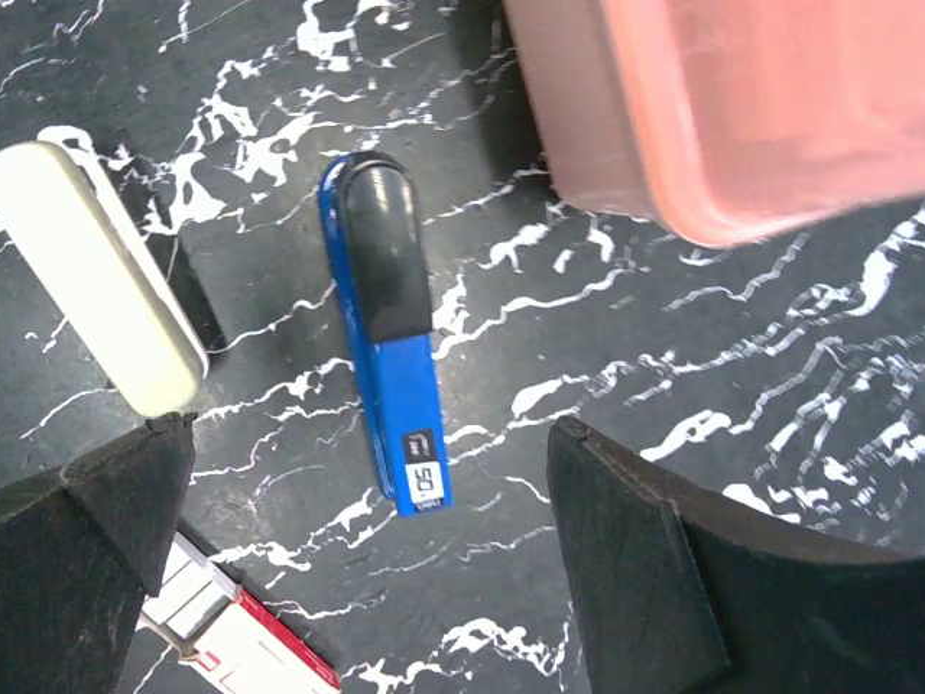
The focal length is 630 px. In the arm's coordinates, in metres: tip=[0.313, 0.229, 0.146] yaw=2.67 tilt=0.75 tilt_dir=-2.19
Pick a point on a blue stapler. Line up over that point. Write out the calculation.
Blue stapler: at (364, 195)
Spot straight below the gripper: (334, 354)
Gap right in the image: about 0.008 m
Gap up in the image: about 0.061 m
Image right, in the arm's axes = (cos(yaw), sin(yaw)) = (cos(2.67), sin(2.67)) = (-0.891, 0.454)
Image up, in the arm's axes = (-sin(yaw), cos(yaw)) = (-0.454, -0.891)
Move = gap right * image right + gap up * image up = 0.008 * (-0.891, 0.454) + 0.061 * (-0.454, -0.891) = (-0.035, -0.051) m
New position = tip + move = (0.313, 0.229) + (-0.035, -0.051) = (0.278, 0.178) m
Length of the move = sqrt((-0.035)^2 + (-0.051)^2) = 0.062 m
Lined up to begin with (within 0.02 m)? 0.062 >= 0.02, so no
